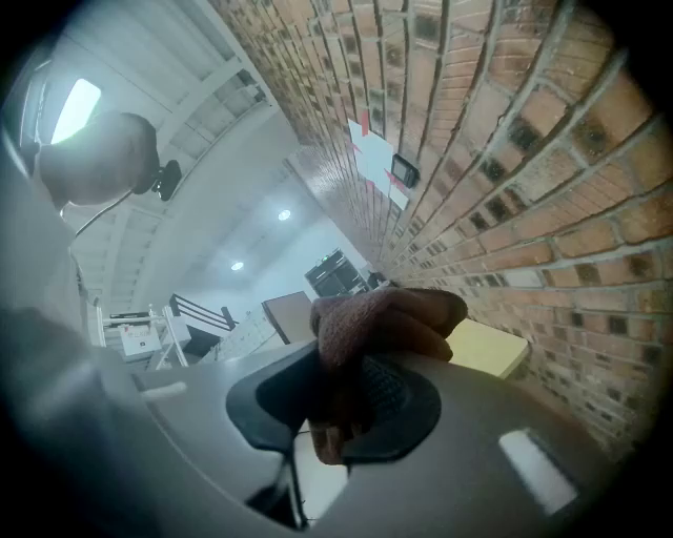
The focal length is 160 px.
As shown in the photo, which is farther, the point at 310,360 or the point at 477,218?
the point at 477,218

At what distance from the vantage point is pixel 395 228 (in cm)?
87.5

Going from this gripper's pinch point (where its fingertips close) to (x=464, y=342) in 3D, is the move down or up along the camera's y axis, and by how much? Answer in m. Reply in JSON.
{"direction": "down", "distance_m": 0.309}

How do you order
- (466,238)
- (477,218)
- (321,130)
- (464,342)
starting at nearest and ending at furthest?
(477,218)
(466,238)
(464,342)
(321,130)

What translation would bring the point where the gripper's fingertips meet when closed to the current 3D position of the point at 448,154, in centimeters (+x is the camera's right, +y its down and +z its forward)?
(23.9, -28.0, 14.9)

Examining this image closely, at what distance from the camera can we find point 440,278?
30.04 inches

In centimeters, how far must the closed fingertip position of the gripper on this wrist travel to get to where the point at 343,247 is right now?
586.0

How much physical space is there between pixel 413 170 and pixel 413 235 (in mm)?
392

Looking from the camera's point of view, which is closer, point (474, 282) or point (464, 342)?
point (474, 282)

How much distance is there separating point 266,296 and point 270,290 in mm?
315

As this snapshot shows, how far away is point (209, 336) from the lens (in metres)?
3.519

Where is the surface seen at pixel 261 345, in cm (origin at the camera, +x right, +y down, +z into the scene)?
(-98.7, 106.1, 181.0)

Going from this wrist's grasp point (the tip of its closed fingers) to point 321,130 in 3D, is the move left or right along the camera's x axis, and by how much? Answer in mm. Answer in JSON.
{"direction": "left", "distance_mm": 78}

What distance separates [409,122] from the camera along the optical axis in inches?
10.62

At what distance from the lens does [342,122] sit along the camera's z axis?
48.1cm

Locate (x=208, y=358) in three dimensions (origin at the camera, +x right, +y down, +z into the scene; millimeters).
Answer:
(-2270, 1686, 2094)

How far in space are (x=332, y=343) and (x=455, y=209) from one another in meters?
0.457

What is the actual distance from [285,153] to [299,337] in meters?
2.051

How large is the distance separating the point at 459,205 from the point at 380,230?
2.893ft

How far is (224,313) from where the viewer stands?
4.186m

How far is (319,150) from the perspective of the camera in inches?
38.30

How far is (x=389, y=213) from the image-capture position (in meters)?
0.800

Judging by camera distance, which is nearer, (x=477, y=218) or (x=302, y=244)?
(x=477, y=218)

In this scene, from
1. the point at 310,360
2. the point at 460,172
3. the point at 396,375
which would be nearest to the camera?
the point at 396,375

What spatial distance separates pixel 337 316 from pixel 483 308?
74.5cm

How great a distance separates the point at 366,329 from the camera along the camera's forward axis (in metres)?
0.081

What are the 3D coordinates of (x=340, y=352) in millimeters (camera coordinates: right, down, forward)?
(1, 49, 80)
